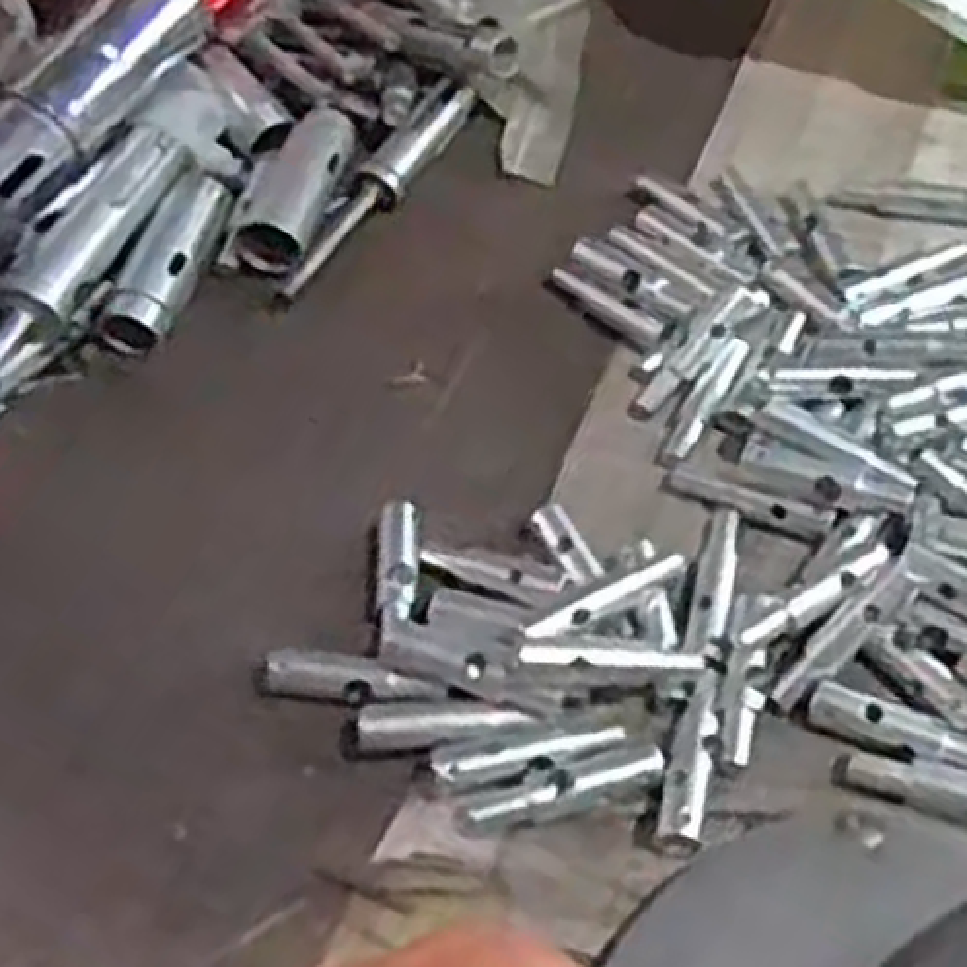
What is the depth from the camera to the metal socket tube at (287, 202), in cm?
52.4
